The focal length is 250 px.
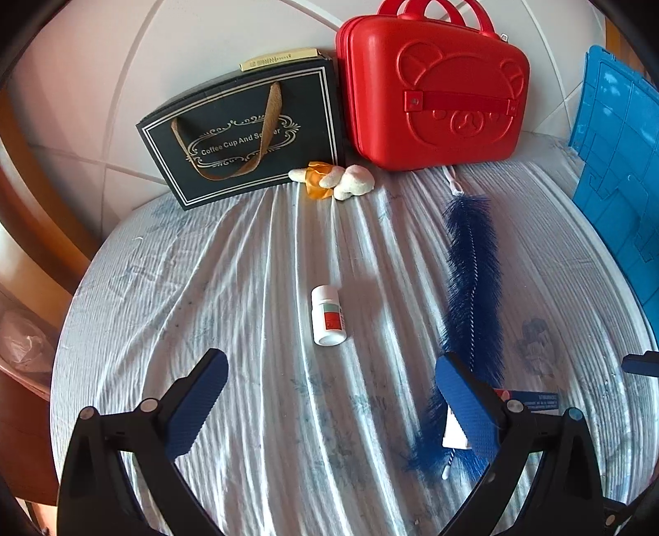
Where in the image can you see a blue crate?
[619,173]

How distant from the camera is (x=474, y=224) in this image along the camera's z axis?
27.4 centimetres

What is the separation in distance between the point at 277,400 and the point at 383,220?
0.747 ft

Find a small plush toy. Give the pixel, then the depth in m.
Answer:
[334, 179], 0.304 m

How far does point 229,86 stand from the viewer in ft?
0.767

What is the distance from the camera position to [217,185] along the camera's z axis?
35.0 cm

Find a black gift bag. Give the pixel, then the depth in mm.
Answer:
(243, 136), 294 mm

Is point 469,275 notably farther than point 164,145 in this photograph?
No

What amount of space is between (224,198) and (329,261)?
8.70 inches

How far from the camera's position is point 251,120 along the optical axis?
27.8 centimetres

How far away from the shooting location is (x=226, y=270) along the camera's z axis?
286mm

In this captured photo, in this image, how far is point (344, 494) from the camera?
14.0 cm

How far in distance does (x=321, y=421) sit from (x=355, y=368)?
5.4 cm

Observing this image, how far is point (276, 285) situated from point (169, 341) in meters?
0.144

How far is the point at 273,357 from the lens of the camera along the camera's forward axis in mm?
218

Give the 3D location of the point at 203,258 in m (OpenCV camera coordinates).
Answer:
(-0.163, -0.014, 0.301)

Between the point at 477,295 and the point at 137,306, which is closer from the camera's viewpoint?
the point at 477,295

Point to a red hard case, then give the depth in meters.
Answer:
(433,95), 0.237 meters

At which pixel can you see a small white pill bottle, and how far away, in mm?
(328,316), 211 mm

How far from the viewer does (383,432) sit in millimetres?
169

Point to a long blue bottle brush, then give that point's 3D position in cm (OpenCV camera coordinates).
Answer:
(472, 285), at (14.7, 1.6, 23.1)

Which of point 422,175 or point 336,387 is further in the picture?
point 422,175

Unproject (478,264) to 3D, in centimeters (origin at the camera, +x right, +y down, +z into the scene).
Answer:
(16.3, -0.5, 24.4)
